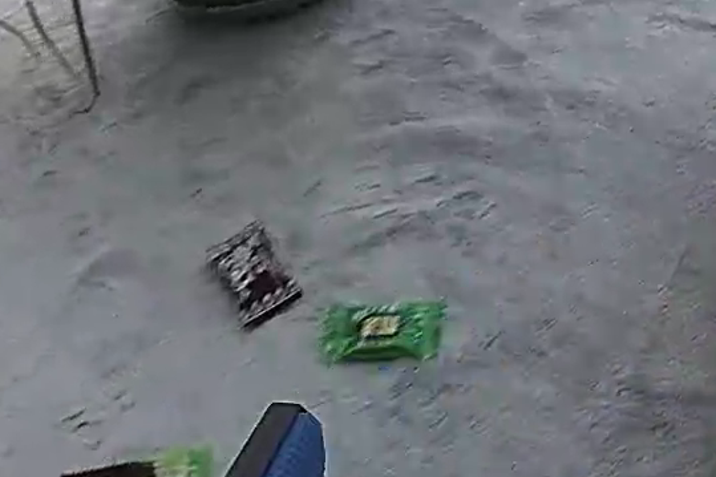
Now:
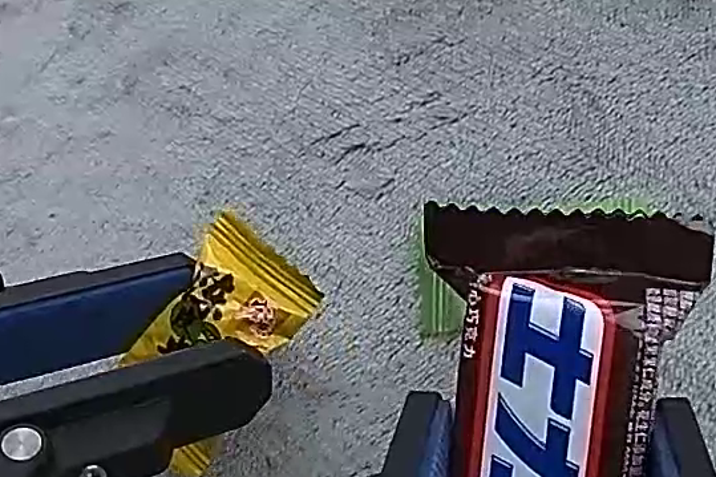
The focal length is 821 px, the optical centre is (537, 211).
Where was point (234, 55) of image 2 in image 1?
[20, 370]
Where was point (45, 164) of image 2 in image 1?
out of view
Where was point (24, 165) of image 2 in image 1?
out of view
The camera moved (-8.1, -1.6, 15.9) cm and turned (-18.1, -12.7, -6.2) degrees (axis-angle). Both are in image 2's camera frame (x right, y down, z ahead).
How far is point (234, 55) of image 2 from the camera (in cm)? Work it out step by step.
Same point in image 1: (20, 370)
Lens distortion: too large to triangulate
Depth by eye ≈ 21.1 cm
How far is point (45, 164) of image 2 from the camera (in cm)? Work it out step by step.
Same point in image 1: out of view, so can't triangulate
Depth by eye ≈ 21.5 cm
